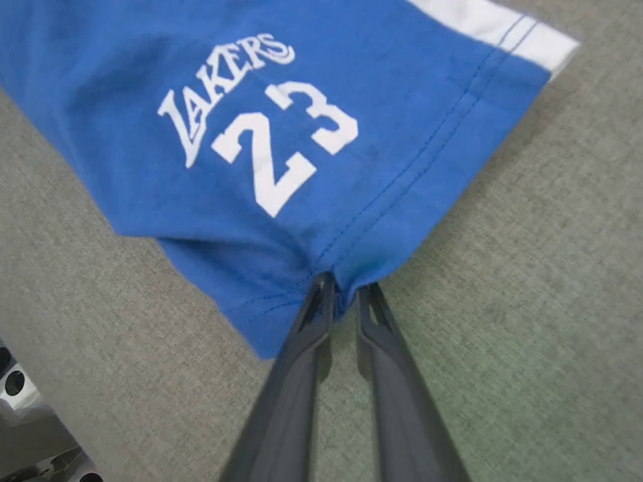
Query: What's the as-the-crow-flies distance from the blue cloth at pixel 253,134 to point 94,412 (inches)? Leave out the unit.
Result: 5.3
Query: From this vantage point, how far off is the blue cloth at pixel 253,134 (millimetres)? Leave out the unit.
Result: 105
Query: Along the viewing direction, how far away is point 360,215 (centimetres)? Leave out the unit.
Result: 9.9
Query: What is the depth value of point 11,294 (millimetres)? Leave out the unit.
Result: 159
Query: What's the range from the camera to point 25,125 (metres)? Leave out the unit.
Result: 0.155
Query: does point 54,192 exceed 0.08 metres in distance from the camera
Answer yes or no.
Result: yes
